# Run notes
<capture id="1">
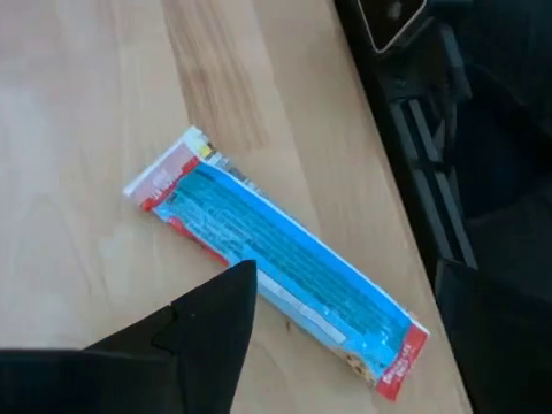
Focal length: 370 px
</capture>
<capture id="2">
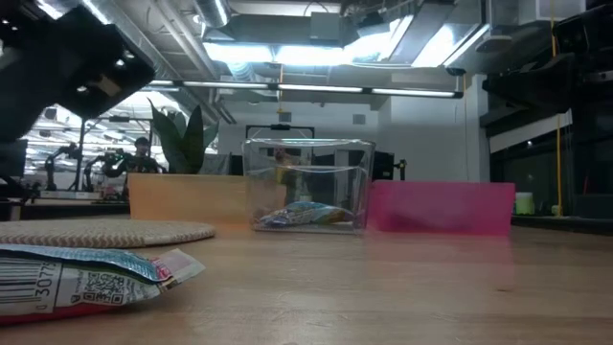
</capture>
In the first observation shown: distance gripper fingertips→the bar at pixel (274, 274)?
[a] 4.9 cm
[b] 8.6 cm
a
